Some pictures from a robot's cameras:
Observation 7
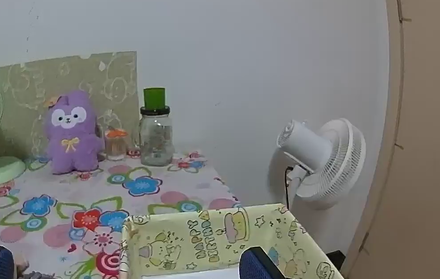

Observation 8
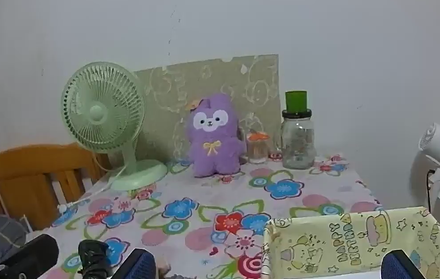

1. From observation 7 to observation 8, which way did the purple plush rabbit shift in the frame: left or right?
right
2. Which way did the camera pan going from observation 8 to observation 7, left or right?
right
